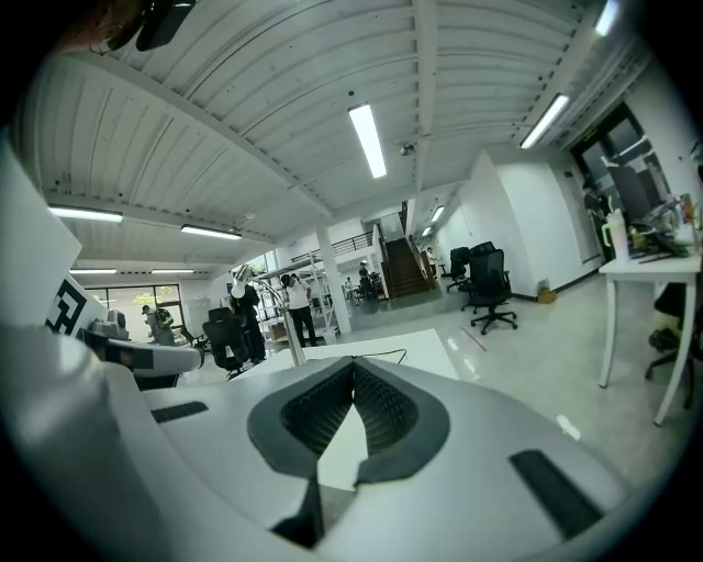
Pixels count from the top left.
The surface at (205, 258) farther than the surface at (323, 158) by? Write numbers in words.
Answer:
One hundred eighty centimetres
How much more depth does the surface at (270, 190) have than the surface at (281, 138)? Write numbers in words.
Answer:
Ninety centimetres
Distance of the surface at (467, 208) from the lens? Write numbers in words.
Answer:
Three hundred forty-four centimetres
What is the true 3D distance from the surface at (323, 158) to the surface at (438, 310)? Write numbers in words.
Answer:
Three hundred sixty-one centimetres
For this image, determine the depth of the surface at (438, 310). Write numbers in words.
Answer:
Three hundred thirty-eight centimetres
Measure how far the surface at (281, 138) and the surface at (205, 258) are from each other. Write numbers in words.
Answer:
Four hundred thirty-three centimetres
